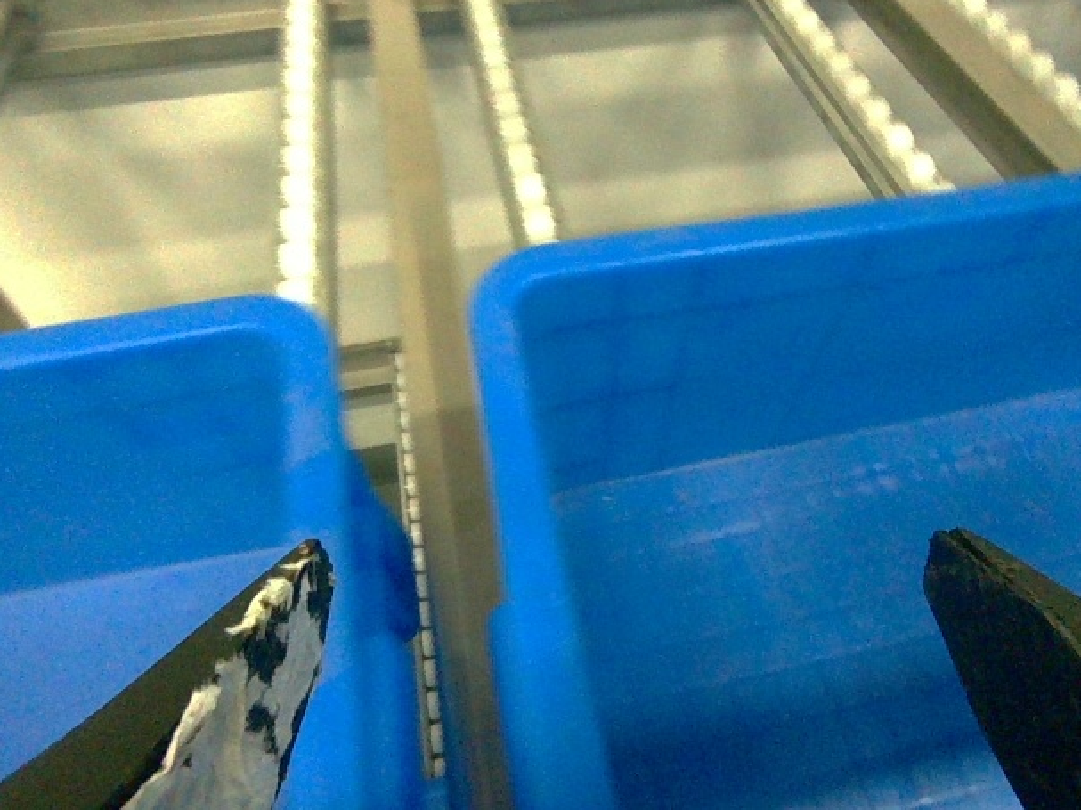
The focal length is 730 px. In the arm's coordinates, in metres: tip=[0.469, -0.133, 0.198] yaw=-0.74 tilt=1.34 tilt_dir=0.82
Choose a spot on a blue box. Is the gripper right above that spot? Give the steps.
Blue box: at (789, 312)
Going straight down, the gripper lands at: (620, 765)
Error right in the picture ≈ 0.076 m
Error up in the picture ≈ 0.169 m
Picture right, in the arm's axes = (cos(yaw), sin(yaw)) = (cos(-0.74), sin(-0.74)) = (0.738, -0.674)
Picture up, in the arm's axes = (-sin(yaw), cos(yaw)) = (0.674, 0.738)
Move = error right × picture right + error up × picture up = 0.076 × (0.738, -0.674) + 0.169 × (0.674, 0.738) = (0.170, 0.073) m
New position = tip + move = (0.469, -0.133) + (0.170, 0.073) = (0.639, -0.060) m
Length of the move = √(0.170² + 0.073²) = 0.185 m
Lined up (within 0.02 m)? 0.185 ≥ 0.02, so no
